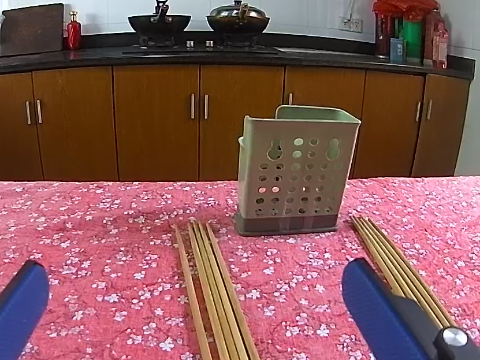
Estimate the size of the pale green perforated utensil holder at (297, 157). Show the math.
True size ≈ 15.6 cm
Edge pixels: (294, 233), (300, 105)
Size in the image = √((300 - 294)² + (233 - 105)²) = 128 px
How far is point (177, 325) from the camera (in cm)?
27.8
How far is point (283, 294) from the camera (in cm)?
31.1
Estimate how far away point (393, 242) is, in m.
0.386
